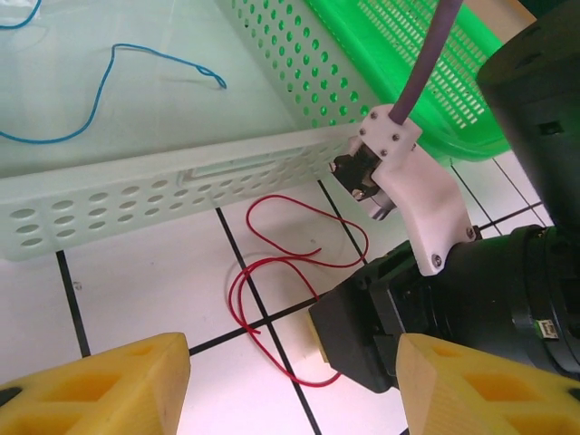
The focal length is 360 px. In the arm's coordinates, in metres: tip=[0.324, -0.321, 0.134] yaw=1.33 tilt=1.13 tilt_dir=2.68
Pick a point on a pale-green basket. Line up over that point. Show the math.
Pale-green basket: pixel (164, 194)
Going straight down, the gripper lands at: (190, 410)
Offset right in the image ≈ -0.040 m
Offset up in the image ≈ 0.098 m
Image right, in the arm's axes = (cos(yaw), sin(yaw)) = (cos(1.33), sin(1.33)) = (0.238, 0.971)
Image up, in the arm's axes = (-sin(yaw), cos(yaw)) = (-0.971, 0.238)
Move = offset right × image right + offset up × image up = -0.040 × (0.238, 0.971) + 0.098 × (-0.971, 0.238) = (-0.105, -0.016) m
Target = tip + move = (0.324, -0.321) + (-0.105, -0.016) = (0.219, -0.337) m
Length of the move = √((-0.105)² + (-0.016)²) = 0.106 m
Lined up before moving (within 0.02 m)? 0.106 ≥ 0.02, so no
